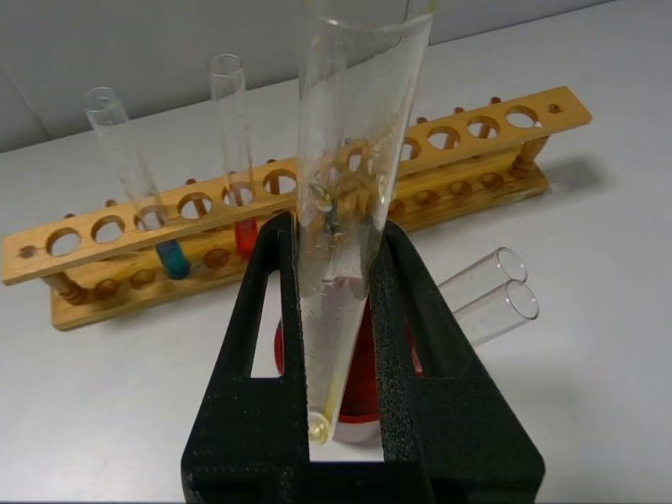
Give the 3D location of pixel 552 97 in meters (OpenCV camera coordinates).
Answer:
(0.156, -0.112, 0.364)

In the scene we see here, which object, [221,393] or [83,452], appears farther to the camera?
[83,452]

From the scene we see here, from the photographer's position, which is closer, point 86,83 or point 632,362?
point 632,362

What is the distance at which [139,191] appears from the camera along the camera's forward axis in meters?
0.274

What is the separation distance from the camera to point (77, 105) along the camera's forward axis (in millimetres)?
457

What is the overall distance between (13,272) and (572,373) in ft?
1.245

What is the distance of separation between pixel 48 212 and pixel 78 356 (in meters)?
0.151

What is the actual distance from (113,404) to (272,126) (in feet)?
0.950

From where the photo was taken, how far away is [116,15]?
1.316ft

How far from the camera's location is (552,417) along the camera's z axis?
1.098 feet

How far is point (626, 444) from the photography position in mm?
327

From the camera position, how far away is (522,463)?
69mm

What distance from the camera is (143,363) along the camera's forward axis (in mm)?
349

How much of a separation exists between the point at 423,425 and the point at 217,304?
0.318 metres

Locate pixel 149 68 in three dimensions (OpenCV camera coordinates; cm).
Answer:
(-18.2, -17.9, 45.1)

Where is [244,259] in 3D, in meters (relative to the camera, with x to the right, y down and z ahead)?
(-0.073, 0.006, 0.381)

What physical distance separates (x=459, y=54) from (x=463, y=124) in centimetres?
22.0

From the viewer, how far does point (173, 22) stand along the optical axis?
423mm

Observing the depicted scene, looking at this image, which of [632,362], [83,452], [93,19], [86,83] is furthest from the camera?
[86,83]

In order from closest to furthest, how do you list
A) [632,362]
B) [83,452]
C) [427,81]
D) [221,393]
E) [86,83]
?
[221,393] < [83,452] < [632,362] < [86,83] < [427,81]

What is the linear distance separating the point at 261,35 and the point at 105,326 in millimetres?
307

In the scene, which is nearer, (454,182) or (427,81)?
(454,182)

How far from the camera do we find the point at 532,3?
54.1 cm
